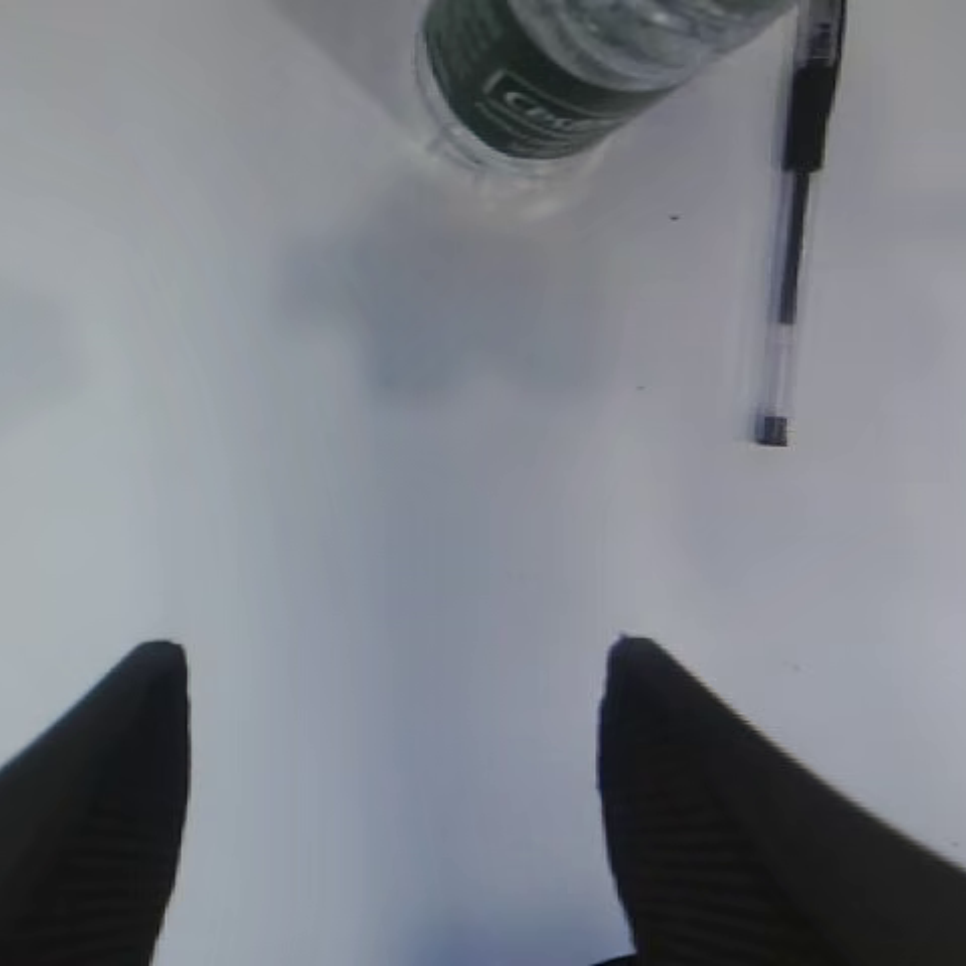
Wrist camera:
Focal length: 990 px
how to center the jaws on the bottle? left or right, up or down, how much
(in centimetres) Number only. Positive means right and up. [+2.9, +7.0]
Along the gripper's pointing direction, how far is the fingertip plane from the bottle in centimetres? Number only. 12.8
